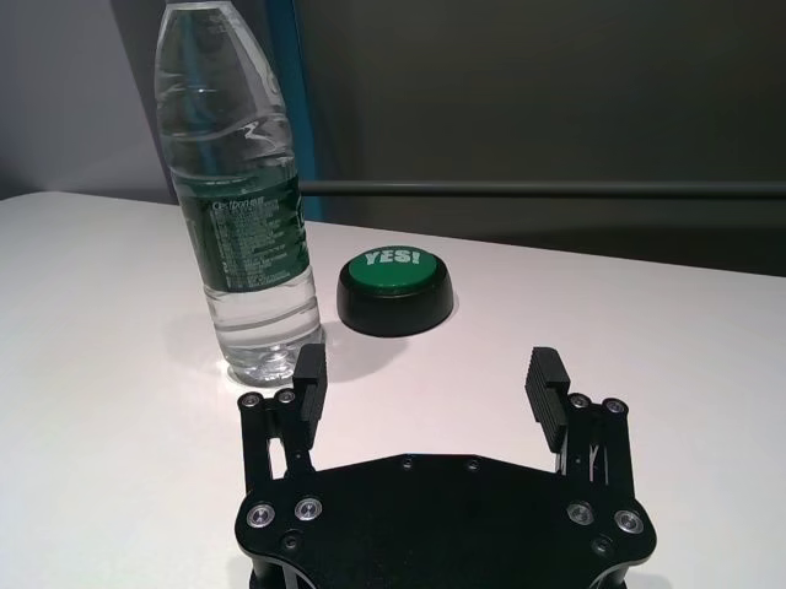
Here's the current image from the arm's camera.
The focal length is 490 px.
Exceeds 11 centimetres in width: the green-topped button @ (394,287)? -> no
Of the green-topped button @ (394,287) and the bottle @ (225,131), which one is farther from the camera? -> green-topped button
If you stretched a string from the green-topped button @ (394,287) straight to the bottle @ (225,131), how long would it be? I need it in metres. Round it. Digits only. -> 0.15
